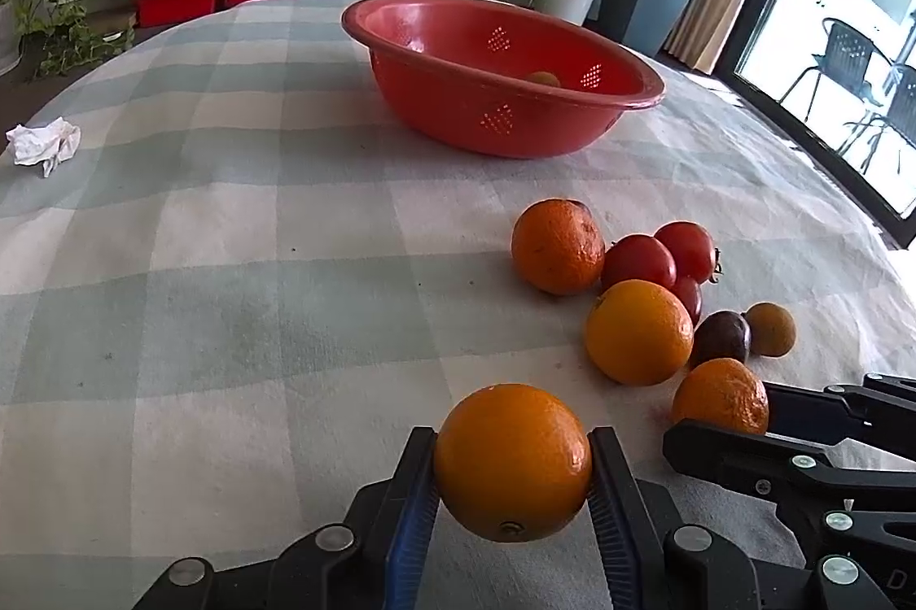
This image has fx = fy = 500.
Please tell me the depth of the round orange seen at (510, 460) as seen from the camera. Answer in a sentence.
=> From the viewpoint of this photo, the round orange seen at (510, 460) is 9.8 cm away.
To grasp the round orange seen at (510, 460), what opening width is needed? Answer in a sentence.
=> The estimated width of the round orange seen at (510, 460) is 3.4 cm.
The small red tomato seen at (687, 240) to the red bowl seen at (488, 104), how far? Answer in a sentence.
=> The real-world distance between the small red tomato seen at (687, 240) and the red bowl seen at (488, 104) is approximately 11.3 cm.
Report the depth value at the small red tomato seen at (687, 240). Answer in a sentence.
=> The distance from the camera to the small red tomato seen at (687, 240) is 22.2 cm.
